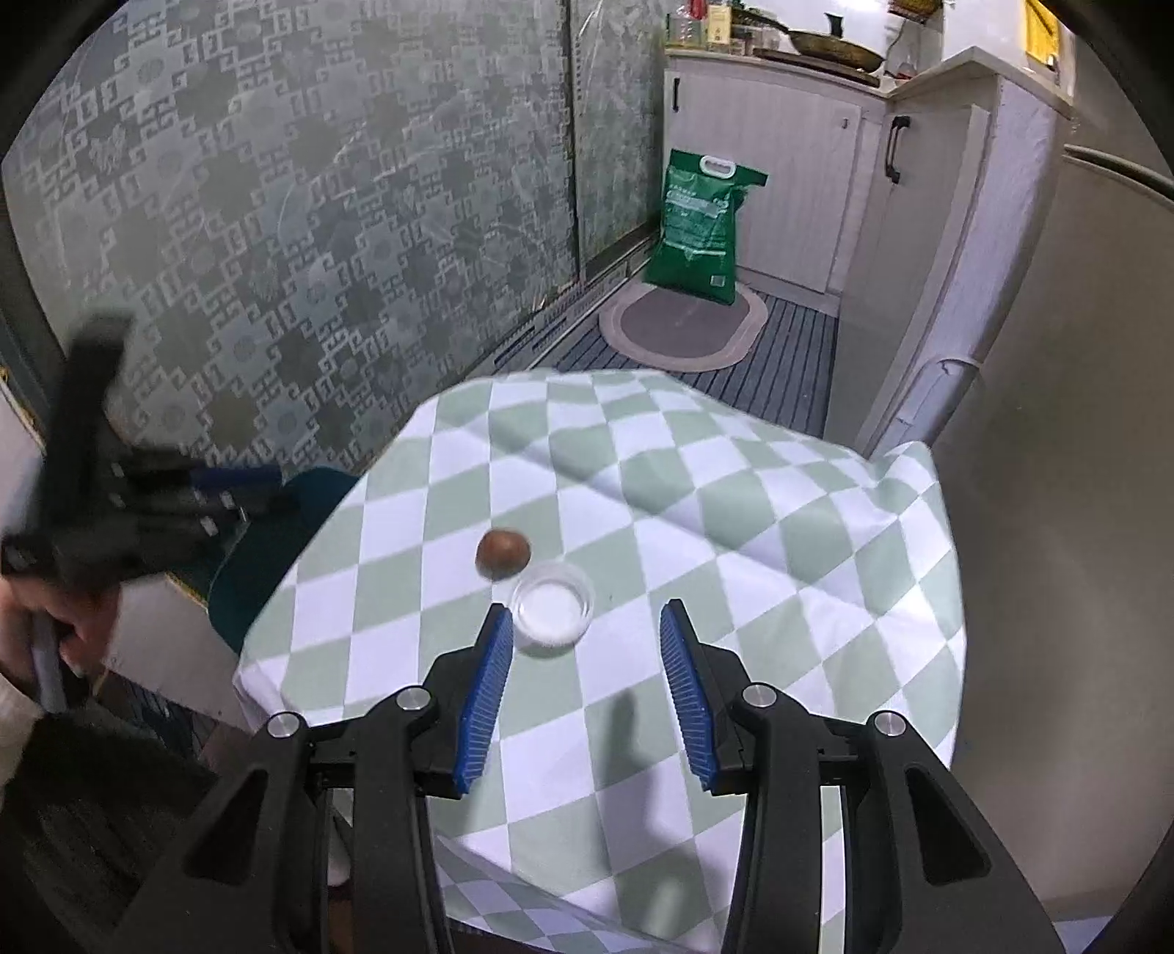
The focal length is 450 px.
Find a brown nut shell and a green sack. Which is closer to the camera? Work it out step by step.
Brown nut shell: at (503, 552), depth ≈ 17.2 cm
Green sack: at (701, 224), depth ≈ 104.0 cm
Comparison: 17.2 < 104.0
Closer to the camera: brown nut shell
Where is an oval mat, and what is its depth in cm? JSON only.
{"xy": [683, 327], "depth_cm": 107.5}
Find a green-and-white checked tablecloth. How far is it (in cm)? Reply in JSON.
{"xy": [734, 514], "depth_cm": 17.5}
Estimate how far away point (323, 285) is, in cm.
43.0
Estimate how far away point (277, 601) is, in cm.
15.8
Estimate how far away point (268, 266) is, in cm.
35.0
